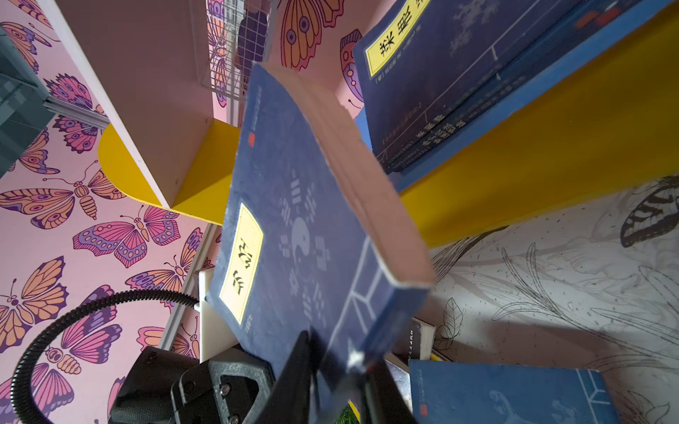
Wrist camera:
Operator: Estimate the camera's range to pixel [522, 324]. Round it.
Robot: 9 inches
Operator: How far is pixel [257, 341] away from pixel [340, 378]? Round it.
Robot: 5 inches
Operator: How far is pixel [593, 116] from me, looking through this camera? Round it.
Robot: 8 inches
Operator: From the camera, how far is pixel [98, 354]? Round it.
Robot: 24 inches
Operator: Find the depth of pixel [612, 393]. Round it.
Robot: 6 inches
